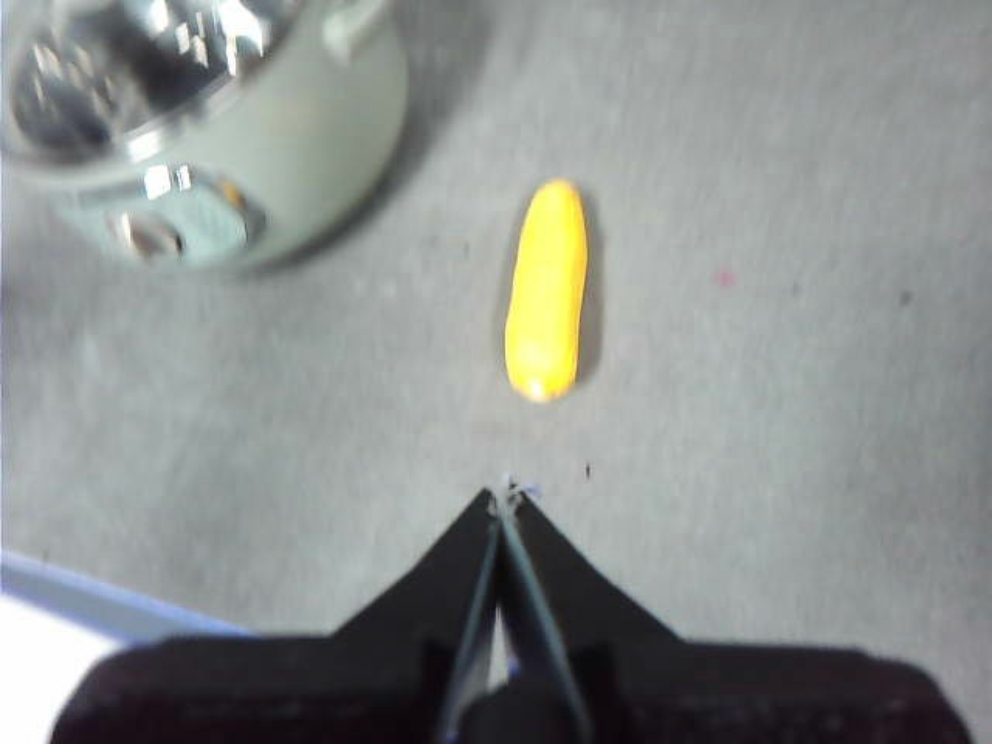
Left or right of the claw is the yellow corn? Right, that's it.
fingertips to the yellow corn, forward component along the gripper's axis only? Looks like 26.1 cm.
